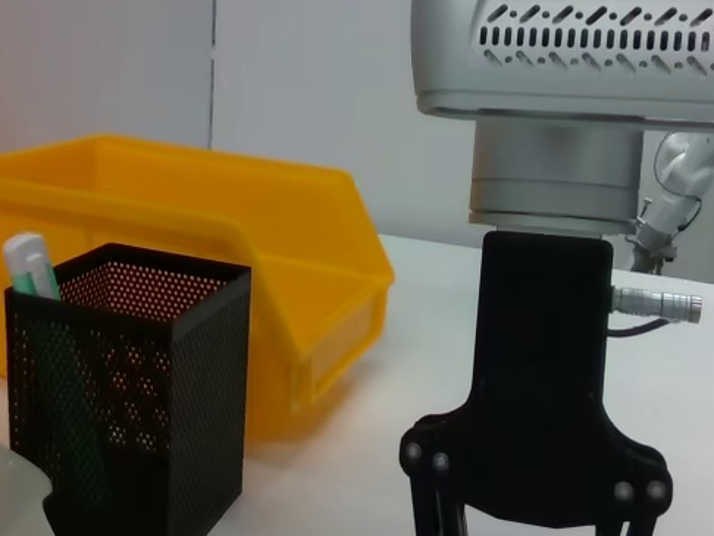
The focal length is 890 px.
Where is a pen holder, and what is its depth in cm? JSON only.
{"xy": [127, 410], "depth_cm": 33.7}
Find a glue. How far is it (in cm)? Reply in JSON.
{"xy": [33, 269], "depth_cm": 34.0}
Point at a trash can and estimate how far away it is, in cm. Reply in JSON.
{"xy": [202, 416], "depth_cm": 35.9}
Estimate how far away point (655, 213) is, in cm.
202.2
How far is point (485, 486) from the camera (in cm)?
25.2
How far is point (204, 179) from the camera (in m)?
0.566
